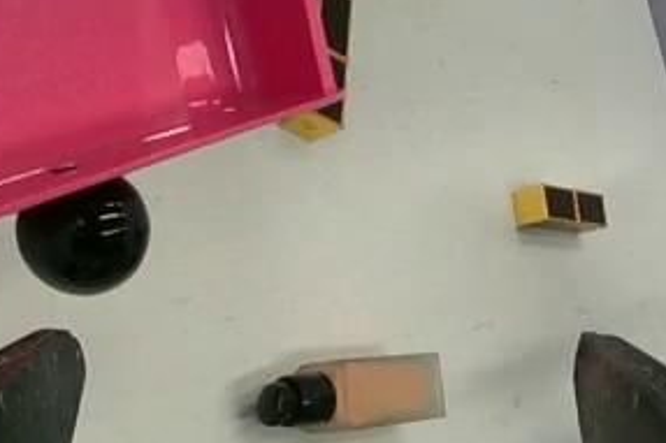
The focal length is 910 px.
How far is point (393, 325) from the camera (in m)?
0.472
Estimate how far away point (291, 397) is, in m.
0.383
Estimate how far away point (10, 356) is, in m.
0.131
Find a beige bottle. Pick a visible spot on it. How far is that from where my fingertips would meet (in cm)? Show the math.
Where the fingertips would meet: at (323, 352), depth ≈ 14.9 cm
Beige bottle: at (356, 393), depth ≈ 40.1 cm
Forward = object depth - fingertip depth = 40.1 - 14.9 = 25.2 cm
Right of the fingertips ≈ 0.5 cm
Down from the fingertips ≈ 4.6 cm
Straight-line distance = √(forward² + right² + down²) = √(25.2² + 0.5² + 4.6²) = 25.6 cm
